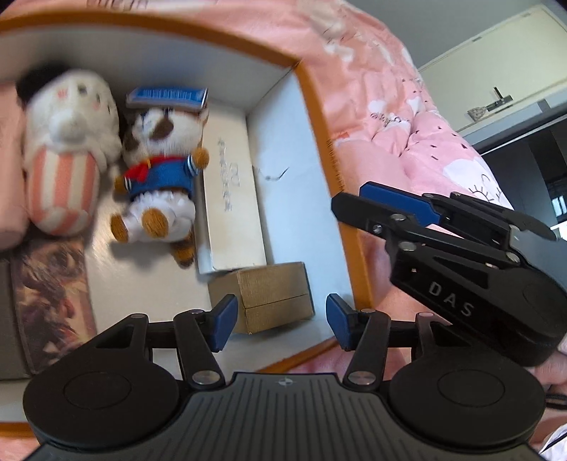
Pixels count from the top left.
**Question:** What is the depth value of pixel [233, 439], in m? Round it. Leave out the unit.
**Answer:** 0.04

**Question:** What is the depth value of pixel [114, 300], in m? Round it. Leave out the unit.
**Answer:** 0.15

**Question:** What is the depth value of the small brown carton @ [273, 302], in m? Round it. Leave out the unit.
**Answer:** 0.17

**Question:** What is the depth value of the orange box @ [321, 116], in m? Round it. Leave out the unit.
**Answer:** 0.17

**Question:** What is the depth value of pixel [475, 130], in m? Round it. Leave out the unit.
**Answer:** 1.46

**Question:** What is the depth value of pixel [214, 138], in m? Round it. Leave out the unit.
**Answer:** 0.20

